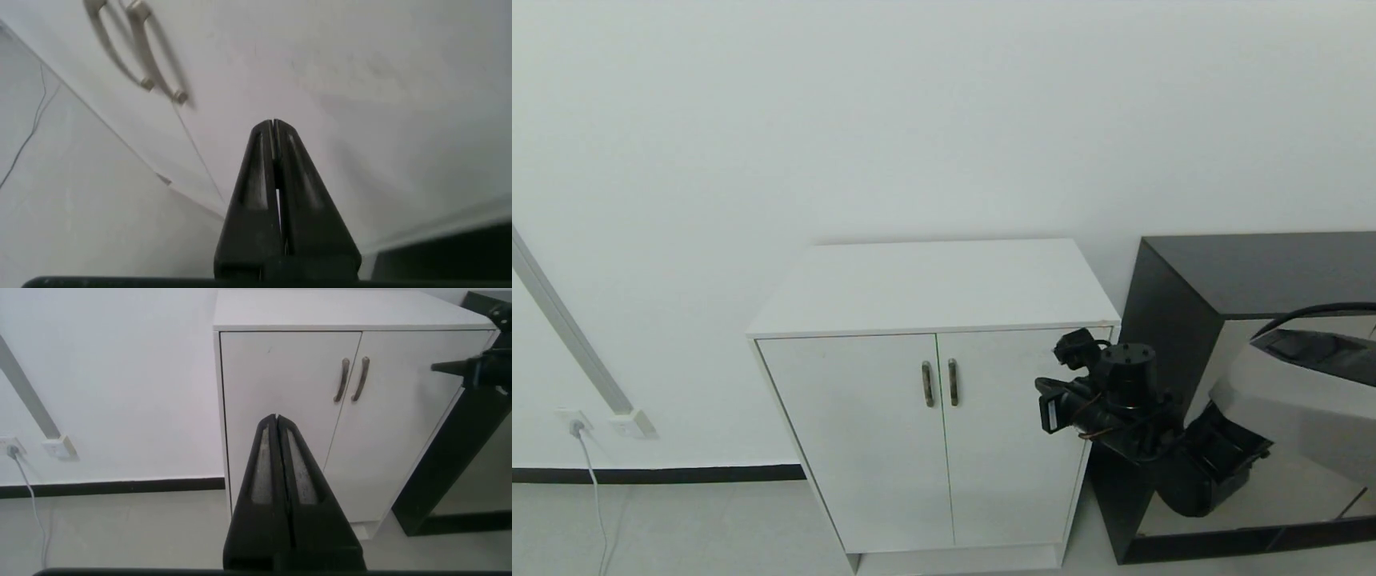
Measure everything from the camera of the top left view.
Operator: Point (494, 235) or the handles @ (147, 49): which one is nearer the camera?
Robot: handles @ (147, 49)
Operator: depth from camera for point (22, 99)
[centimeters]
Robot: 120.4
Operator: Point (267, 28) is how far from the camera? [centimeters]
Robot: 15.1
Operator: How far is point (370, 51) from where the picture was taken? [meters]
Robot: 0.131
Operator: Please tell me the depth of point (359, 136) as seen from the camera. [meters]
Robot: 0.186
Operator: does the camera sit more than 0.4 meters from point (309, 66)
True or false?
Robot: false
